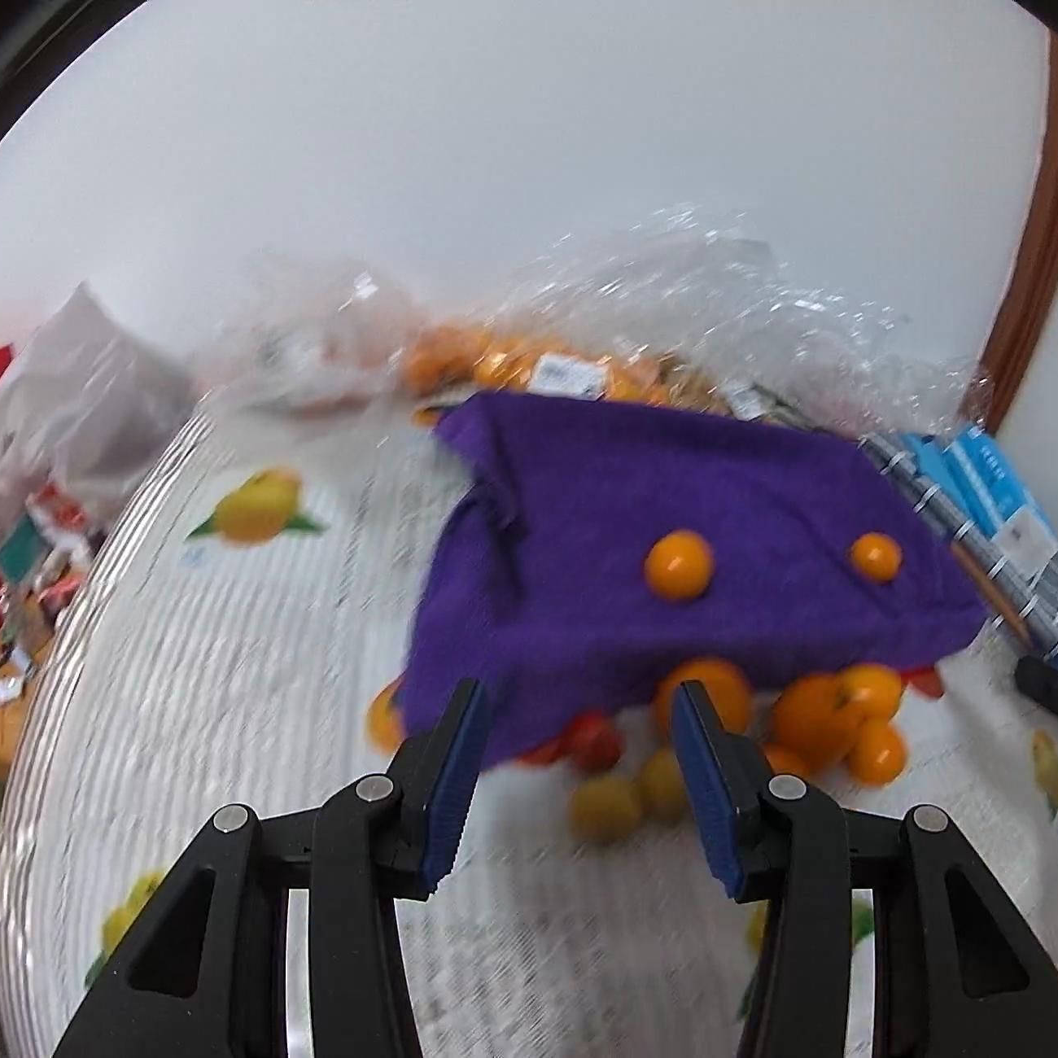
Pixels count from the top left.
<question>Before I do anything, I need to know how wide the red fruit located at (595,744) is. [metres]</question>
<answer>0.020</answer>
<question>Before I do anything, I need to know how wide the small orange located at (680,563) is. [metres]</question>
<answer>0.035</answer>
<question>The small orange located at (680,563) from the purple towel located at (536,601), distance in metres?</question>
<answer>0.072</answer>
